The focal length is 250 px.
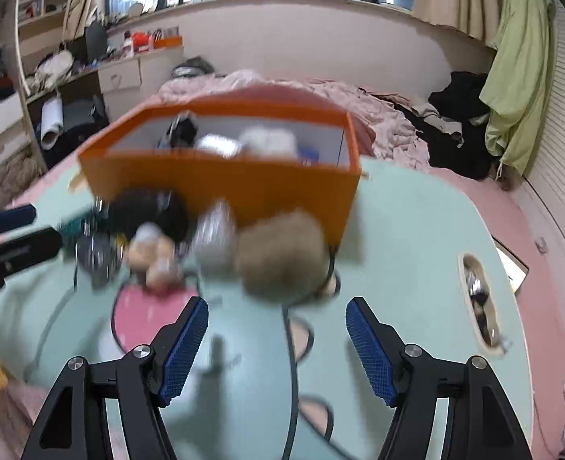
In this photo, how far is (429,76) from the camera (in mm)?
911

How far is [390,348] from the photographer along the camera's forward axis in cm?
7.3

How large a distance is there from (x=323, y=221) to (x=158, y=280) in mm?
118

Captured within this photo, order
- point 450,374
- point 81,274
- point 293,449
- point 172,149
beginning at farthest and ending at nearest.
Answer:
point 172,149
point 81,274
point 293,449
point 450,374

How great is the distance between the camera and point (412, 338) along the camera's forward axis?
14.4 centimetres

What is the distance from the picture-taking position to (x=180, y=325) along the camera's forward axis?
0.281 feet

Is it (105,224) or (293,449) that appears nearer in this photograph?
(293,449)

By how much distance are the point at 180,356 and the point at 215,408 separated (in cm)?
6.2

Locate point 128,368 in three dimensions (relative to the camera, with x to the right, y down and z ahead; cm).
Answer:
(-4.9, 4.3, 5.8)

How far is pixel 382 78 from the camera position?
1038 mm

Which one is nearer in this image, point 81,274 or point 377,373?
point 377,373

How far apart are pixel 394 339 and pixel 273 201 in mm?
116

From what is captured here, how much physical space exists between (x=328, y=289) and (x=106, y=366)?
0.474 ft

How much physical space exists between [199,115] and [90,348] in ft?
0.855

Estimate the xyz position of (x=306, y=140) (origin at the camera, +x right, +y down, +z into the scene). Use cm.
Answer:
(2.7, -10.1, 26.4)

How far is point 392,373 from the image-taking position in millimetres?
63

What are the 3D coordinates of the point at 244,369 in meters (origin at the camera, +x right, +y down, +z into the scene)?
(-0.022, 0.081, 0.126)

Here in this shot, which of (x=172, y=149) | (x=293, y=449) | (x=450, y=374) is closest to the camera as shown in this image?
(x=450, y=374)

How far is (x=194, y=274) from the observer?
167 millimetres

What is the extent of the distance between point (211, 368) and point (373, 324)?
0.096m

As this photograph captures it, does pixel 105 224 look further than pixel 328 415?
Yes

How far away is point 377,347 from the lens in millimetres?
76

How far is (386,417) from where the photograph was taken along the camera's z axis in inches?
4.18
